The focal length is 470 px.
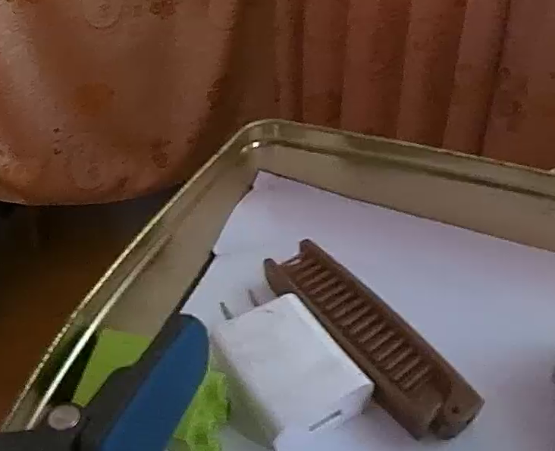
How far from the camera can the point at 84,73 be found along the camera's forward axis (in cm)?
81.8

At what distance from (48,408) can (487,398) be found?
0.147 meters

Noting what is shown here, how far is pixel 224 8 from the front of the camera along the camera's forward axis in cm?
95.3

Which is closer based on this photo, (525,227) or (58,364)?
(58,364)

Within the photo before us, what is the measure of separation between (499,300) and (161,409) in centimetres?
14.7

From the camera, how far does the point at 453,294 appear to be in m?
0.183

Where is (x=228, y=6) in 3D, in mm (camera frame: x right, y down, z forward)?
(-129, -478, 953)

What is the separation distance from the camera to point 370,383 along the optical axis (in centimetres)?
13.8

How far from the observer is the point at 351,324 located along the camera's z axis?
0.162 metres

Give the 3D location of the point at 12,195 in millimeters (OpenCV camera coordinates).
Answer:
(-541, -46, 825)

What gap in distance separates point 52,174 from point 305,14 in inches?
23.93

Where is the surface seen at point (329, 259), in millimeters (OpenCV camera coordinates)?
(20, 14, 183)

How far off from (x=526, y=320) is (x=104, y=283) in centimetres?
16.1

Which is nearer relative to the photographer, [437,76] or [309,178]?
[309,178]

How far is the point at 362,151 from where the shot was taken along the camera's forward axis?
0.678ft

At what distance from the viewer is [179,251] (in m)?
0.181

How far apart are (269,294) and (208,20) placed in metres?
0.912

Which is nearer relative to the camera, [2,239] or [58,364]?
[58,364]

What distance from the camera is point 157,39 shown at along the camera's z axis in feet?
2.944

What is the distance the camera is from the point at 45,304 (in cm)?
104.0

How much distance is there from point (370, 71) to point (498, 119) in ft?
0.927

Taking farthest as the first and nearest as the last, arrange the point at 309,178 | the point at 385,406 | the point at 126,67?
1. the point at 126,67
2. the point at 309,178
3. the point at 385,406

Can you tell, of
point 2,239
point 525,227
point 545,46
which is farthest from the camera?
point 2,239
